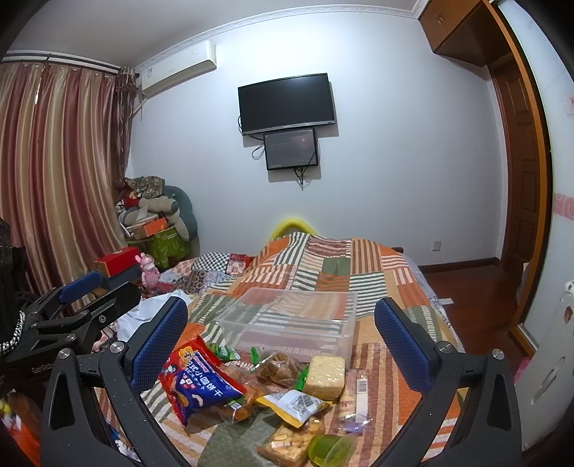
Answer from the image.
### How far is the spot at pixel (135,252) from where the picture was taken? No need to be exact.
About 1.1m

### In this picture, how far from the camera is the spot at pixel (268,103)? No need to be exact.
About 1.5m

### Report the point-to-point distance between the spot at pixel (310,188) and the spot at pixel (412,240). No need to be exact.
About 1.0m

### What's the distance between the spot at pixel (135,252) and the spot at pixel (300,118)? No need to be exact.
About 1.5m

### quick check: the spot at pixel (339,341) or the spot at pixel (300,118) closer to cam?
The spot at pixel (339,341)

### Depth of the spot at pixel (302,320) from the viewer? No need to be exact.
About 0.5m

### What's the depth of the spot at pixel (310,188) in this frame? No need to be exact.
About 1.7m

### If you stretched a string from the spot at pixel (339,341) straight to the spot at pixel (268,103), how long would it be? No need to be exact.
About 1.7m

